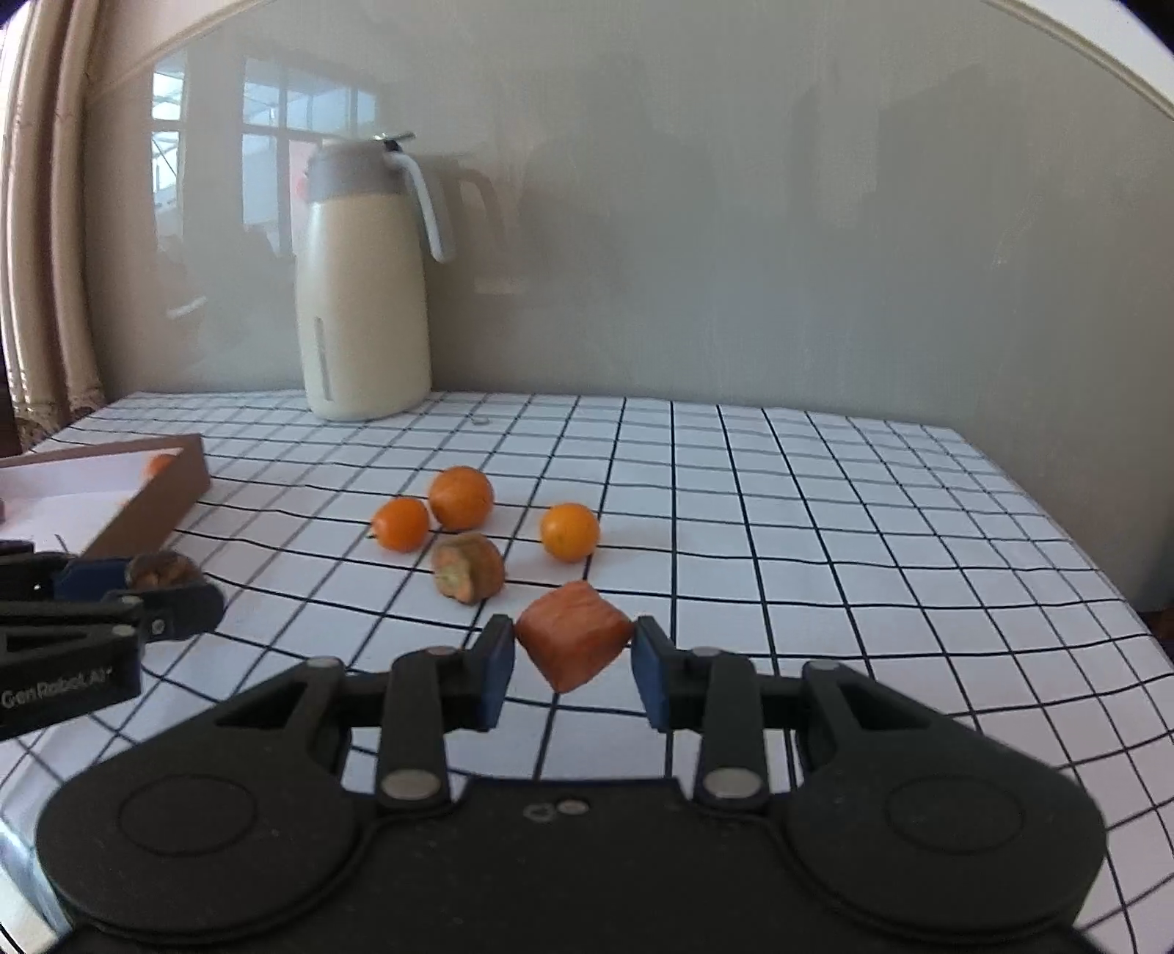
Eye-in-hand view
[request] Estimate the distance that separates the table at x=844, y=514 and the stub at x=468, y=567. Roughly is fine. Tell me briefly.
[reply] Roughly 10 inches.
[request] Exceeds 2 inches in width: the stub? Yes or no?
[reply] no
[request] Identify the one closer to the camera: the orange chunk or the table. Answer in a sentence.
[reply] The orange chunk is nearer the lens.
